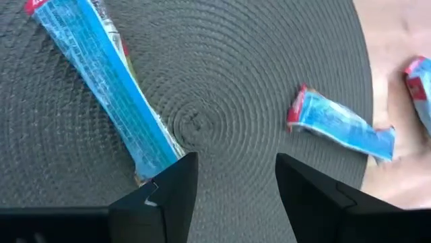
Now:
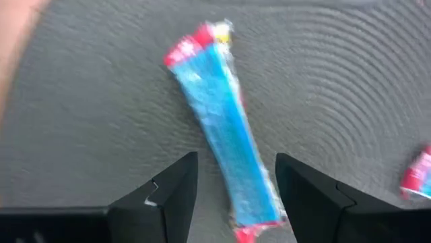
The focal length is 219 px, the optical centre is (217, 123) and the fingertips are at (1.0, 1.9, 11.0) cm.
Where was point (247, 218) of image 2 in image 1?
[149, 168]
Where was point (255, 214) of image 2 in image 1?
[156, 162]
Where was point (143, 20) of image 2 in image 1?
out of view
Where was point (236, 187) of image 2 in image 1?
[129, 134]
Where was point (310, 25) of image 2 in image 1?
out of view
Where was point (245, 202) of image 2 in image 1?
[142, 150]
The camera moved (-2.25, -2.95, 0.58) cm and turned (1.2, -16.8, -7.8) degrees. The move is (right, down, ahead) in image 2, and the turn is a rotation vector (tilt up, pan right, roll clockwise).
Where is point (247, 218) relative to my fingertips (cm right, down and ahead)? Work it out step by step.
Same point in image 1: (149, 168)
Lens distortion: small
Without the rotation = (149, 168) rotated by (-1.2, 16.8, 7.8) degrees = (210, 166)
Shift in y = 166 − 218 = -52 px
Pixels from centre = 166 − 123 = 43 px
Depth = (focal length × move down − pixels from centre × move ahead) ÷ shift = (219 × (-2.95) − 43 × 0.58) ÷ (-52) = (-646.05 − 24.94) ÷ (-52) = -670.99 ÷ (-52) = 12.9 cm
Right of the camera = (x − centre x) × depth ÷ focal length = (247 − 217) × 12.9 ÷ 219 = 1.8 cm
Down from the camera = (y − centre y) × depth ÷ focal length = (218 − 123) × 12.9 ÷ 219 = 5.6 cm
From the fingertips = (right, down, depth) − fingertips = (1.8, 5.6, 12.9) − (1.0, 1.9, 11.0) = (0.8, 3.7, 1.9) cm
Between the fingers? no
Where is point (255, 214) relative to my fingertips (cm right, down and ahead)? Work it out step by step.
Same point in image 1: (156, 162)
Lens distortion: small
Without the rotation = (156, 162) rotated by (-1.2, 16.8, 7.8) degrees = (217, 161)
Shift in y = 161 − 214 = -53 px
Pixels from centre = 161 − 123 = 38 px
Depth = (focal length × move down − pixels from centre × move ahead) ÷ shift = (219 × (-2.95) − 38 × 0.58) ÷ (-53) = (-646.05 − 22.04) ÷ (-53) = -668.09 ÷ (-53) = 12.6 cm
Right of the camera = (x − centre x) × depth ÷ focal length = (255 − 217) × 12.6 ÷ 219 = 2.2 cm
Down from the camera = (y − centre y) × depth ÷ focal length = (214 − 123) × 12.6 ÷ 219 = 5.2 cm
From the fingertips = (right, down, depth) − fingertips = (2.2, 5.2, 12.6) − (1.0, 1.9, 11.0) = (1.2, 3.3, 1.6) cm
Between the fingers? no
